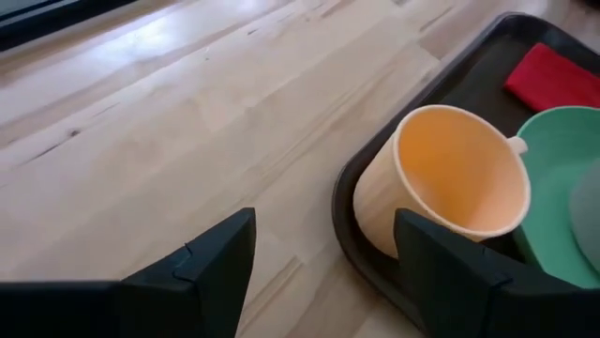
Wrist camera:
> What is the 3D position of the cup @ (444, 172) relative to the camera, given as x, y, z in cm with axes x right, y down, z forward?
(11.0, 0.0, 23.4)
